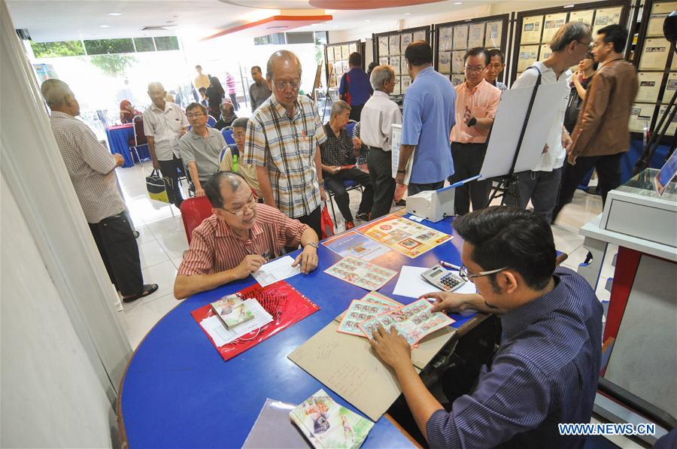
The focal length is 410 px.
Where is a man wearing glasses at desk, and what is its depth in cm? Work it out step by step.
Pixel: (526, 348)
Endpoints: (496, 445), (530, 213)
Apparent size = sqrt((530 - 496)^2 + (445 - 213)^2) = 234 px
Actual size: about 69.3 cm
Distance from the camera = focal length * actual size / apparent size = 410 * 69.3 / 234 = 121.4 cm
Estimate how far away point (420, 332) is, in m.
1.518
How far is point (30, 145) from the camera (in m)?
1.698
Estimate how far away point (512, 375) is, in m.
1.128
